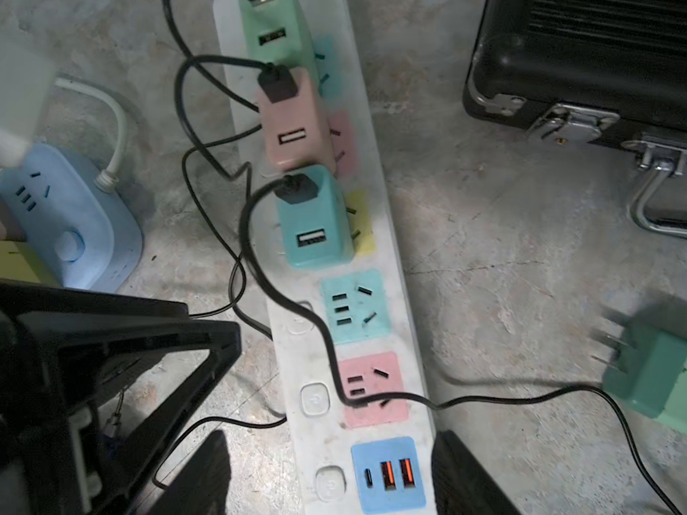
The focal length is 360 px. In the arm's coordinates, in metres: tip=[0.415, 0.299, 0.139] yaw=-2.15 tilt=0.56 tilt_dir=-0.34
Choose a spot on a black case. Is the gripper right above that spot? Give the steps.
Black case: at (664, 40)
Spot straight below the gripper: (353, 364)
Offset right in the image ~ 0.131 m
Offset up in the image ~ 0.136 m
Image right, in the arm's axes = (cos(yaw), sin(yaw)) = (cos(-2.15), sin(-2.15)) = (-0.547, -0.837)
Image up, in the arm's axes = (-sin(yaw), cos(yaw)) = (0.837, -0.547)
Move = offset right * image right + offset up * image up = 0.131 * (-0.547, -0.837) + 0.136 * (0.837, -0.547) = (0.042, -0.184) m
Goal = tip + move = (0.415, 0.299) + (0.042, -0.184) = (0.457, 0.115) m
Distance to move = sqrt(0.042**2 + (-0.184)**2) = 0.189 m
Lined up (within 0.02 m)? 0.189 >= 0.02, so no
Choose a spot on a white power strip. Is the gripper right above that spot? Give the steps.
White power strip: at (305, 358)
Spot straight below the gripper: (353, 364)
Offset right in the image ~ -0.027 m
Offset up in the image ~ 0.001 m
Image right, in the arm's axes = (cos(yaw), sin(yaw)) = (cos(-2.15), sin(-2.15)) = (-0.547, -0.837)
Image up, in the arm's axes = (-sin(yaw), cos(yaw)) = (0.837, -0.547)
Move = offset right * image right + offset up * image up = -0.027 * (-0.547, -0.837) + 0.001 * (0.837, -0.547) = (0.016, 0.022) m
Goal = tip + move = (0.415, 0.299) + (0.016, 0.022) = (0.431, 0.321) m
Distance to move = sqrt(0.016**2 + 0.022**2) = 0.027 m
Lined up (within 0.02 m)? 0.027 >= 0.02, so no
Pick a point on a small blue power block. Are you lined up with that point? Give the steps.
Small blue power block: at (79, 219)
Spot straight below the gripper: (353, 364)
Offset right in the image ~ -0.171 m
Offset up in the image ~ 0.076 m
Image right, in the arm's axes = (cos(yaw), sin(yaw)) = (cos(-2.15), sin(-2.15)) = (-0.547, -0.837)
Image up, in the arm's axes = (-sin(yaw), cos(yaw)) = (0.837, -0.547)
Move = offset right * image right + offset up * image up = -0.171 * (-0.547, -0.837) + 0.076 * (0.837, -0.547) = (0.157, 0.102) m
Goal = tip + move = (0.415, 0.299) + (0.157, 0.102) = (0.572, 0.401) m
Distance to move = sqrt(0.157**2 + 0.102**2) = 0.187 m
Lined up (within 0.02 m)? 0.187 >= 0.02, so no
